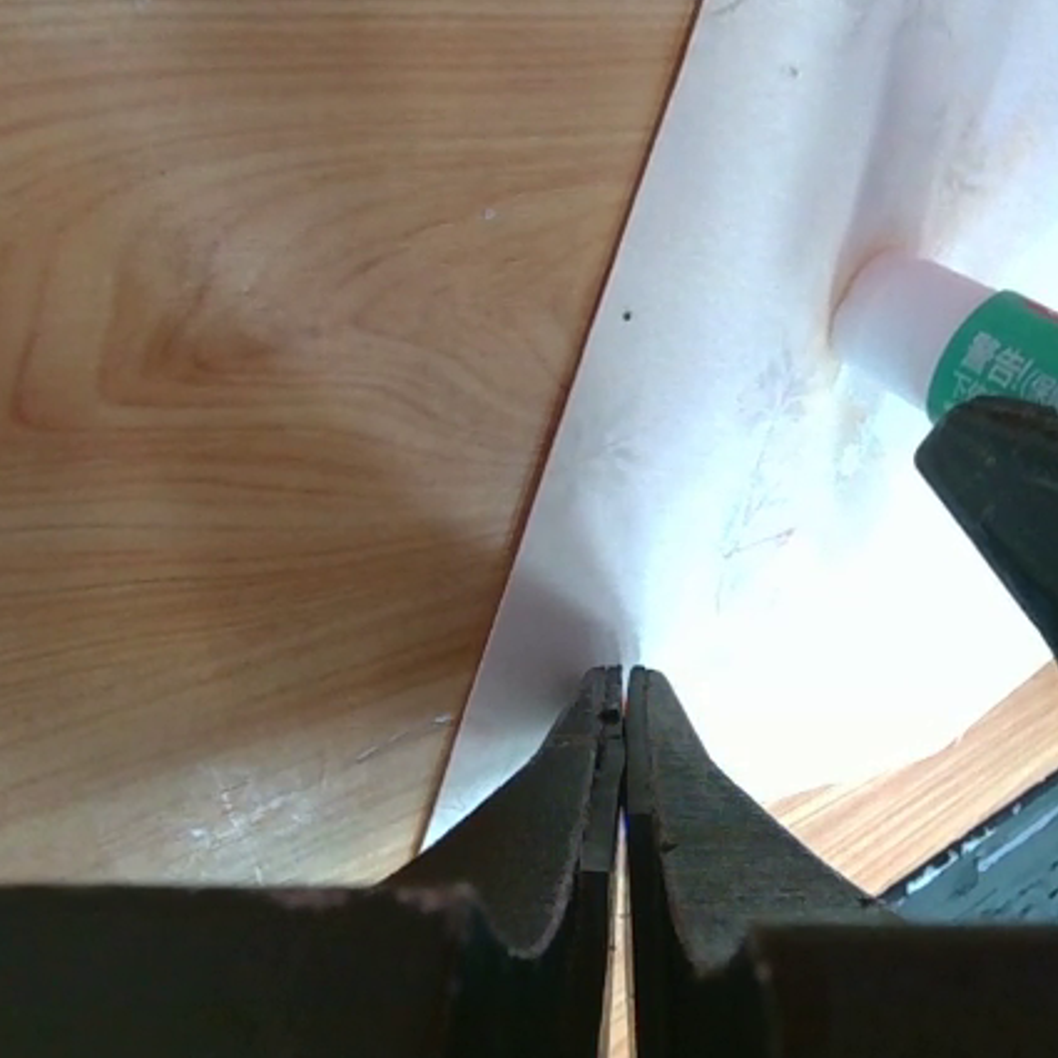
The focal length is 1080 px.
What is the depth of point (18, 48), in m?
0.074
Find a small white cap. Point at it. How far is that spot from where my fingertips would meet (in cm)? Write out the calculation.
Where the fingertips would meet: at (618, 684), depth ≈ 14.9 cm
Small white cap: at (907, 304), depth ≈ 13.9 cm
Ahead = object depth - fingertip depth = 13.9 - 14.9 = -1.0 cm
Right of the fingertips ≈ 3.7 cm
Down from the fingertips ≈ -5.0 cm
Distance = sqrt(ahead^2 + right^2 + down^2) = sqrt((-1.0)^2 + 3.7^2 + (-5.0)^2) = 6.3 cm
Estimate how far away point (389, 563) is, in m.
0.118
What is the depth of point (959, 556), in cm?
20.7
